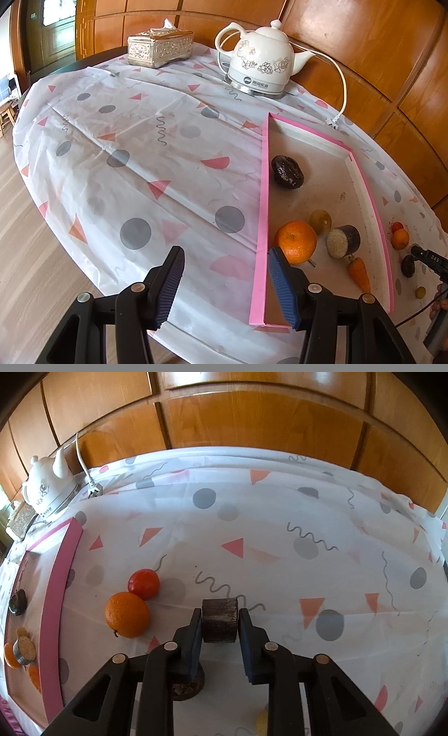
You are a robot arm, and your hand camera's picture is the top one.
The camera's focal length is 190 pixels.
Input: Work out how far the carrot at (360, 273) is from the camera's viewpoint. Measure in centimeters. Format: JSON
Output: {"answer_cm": 15.9}
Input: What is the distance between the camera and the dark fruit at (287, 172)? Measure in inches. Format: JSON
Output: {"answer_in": 8.3}
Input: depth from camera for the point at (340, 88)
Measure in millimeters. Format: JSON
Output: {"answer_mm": 412}
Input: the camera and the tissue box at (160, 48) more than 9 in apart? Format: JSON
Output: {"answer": true}
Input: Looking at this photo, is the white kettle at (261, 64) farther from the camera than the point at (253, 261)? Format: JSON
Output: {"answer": true}
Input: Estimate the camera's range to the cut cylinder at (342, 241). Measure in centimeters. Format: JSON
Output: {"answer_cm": 16.8}
